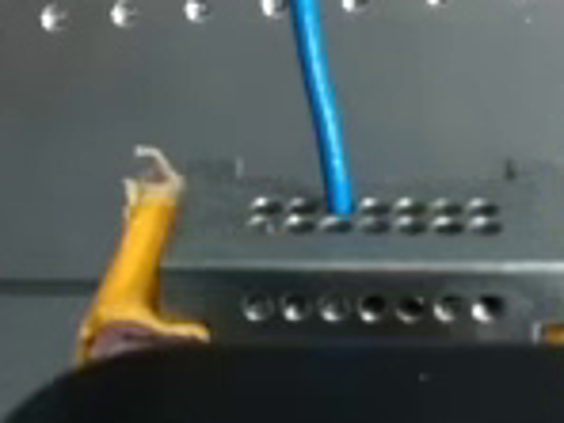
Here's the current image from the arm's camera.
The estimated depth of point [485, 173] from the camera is 258 millimeters.
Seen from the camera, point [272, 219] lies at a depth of 116 millimeters.
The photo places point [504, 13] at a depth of 247 millimeters.
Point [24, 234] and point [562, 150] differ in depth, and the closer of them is point [562, 150].
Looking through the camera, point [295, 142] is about 274 millimeters away.
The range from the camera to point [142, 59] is 284 millimeters.
